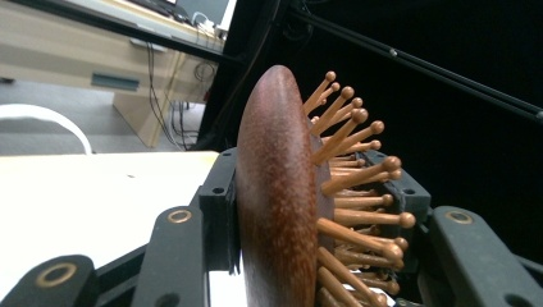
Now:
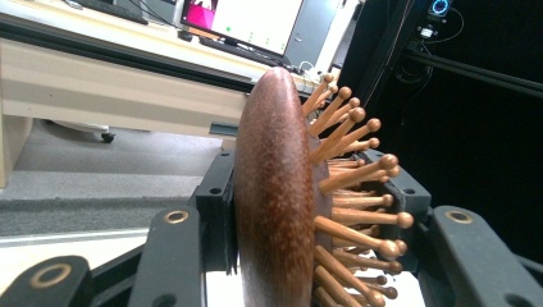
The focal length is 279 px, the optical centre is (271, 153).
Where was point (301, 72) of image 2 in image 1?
[195, 24]
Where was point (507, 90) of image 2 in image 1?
[363, 49]
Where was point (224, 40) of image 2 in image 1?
out of view
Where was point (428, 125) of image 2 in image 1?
[309, 80]
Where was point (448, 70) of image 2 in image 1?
[323, 30]
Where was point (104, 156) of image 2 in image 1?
out of view
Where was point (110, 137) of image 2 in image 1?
out of view
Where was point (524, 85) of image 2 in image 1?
[373, 44]
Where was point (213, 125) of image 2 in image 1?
[95, 76]
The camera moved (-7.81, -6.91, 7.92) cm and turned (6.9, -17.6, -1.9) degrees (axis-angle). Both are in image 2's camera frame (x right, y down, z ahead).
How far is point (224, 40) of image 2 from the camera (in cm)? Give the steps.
In image 1: out of view, so can't triangulate
Depth by eye ≈ 152.2 cm
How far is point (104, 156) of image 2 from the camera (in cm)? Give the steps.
In image 1: out of view, so can't triangulate
Depth by eye ≈ 150.1 cm
